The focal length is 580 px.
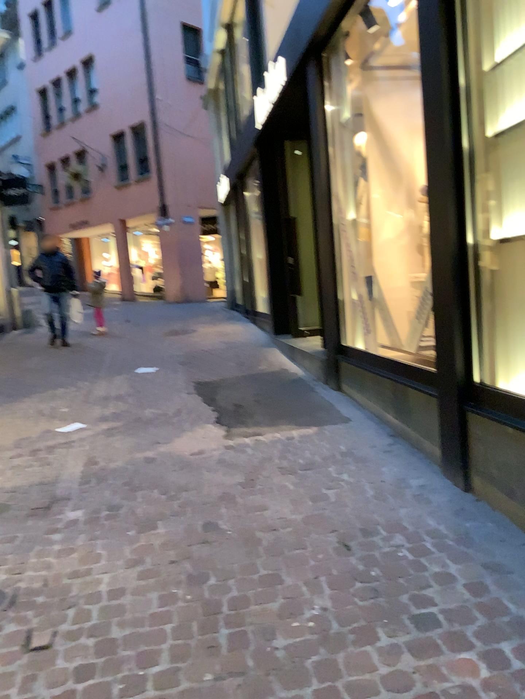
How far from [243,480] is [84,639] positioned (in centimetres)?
143

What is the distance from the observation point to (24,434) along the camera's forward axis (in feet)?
15.7

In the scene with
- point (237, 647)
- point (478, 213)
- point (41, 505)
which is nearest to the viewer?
point (237, 647)

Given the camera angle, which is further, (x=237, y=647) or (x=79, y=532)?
(x=79, y=532)

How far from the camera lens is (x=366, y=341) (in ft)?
15.1

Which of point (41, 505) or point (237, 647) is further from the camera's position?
point (41, 505)

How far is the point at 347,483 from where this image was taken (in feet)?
10.4

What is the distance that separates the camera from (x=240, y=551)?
8.31ft

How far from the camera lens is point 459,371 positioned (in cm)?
280

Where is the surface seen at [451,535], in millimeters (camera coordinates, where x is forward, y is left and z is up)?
(2500, -822, -838)

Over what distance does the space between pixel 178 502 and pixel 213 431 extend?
1208mm

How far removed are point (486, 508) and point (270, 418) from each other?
6.50 ft

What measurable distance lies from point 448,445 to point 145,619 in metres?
1.64

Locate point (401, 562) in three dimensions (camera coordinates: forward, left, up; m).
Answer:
(2.31, -0.56, -0.88)

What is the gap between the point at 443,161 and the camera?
9.09ft

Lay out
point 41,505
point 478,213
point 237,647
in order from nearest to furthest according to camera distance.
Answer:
point 237,647, point 478,213, point 41,505

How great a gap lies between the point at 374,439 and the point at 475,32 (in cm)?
242

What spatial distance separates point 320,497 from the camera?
3010 millimetres

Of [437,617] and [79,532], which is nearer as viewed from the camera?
[437,617]

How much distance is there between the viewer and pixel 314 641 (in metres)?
1.89

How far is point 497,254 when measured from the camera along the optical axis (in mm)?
2762

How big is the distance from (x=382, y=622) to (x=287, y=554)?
61 centimetres

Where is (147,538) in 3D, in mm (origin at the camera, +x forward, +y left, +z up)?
(2742, 539, -932)
